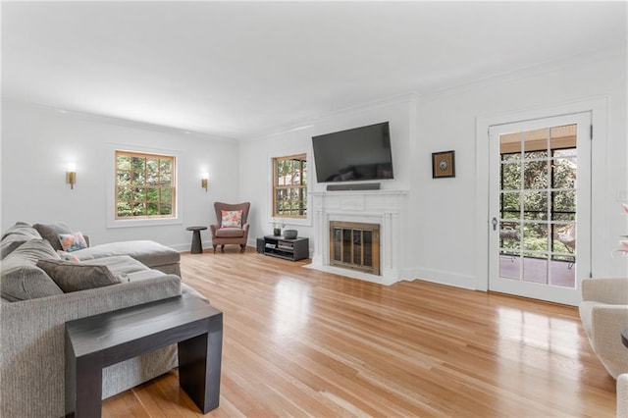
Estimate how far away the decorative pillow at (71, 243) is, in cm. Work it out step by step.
Edge pixels: (59, 242), (87, 242)
Actual size ≈ 33.9 cm
Size in pixels = 87 - 59 = 28 px
Focal length ≈ 300 px
Depth = focal length × actual size / size in pixels = 300 × 33.9 / 28 = 363.2 cm
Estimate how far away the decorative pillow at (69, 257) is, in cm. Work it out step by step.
Edge pixels: (56, 250), (80, 261)
Actual size ≈ 23.8 cm
Size in pixels = √((80 - 56)² + (261 - 250)²) = 26 px
Depth = focal length × actual size / size in pixels = 300 × 23.8 / 26 = 274.6 cm
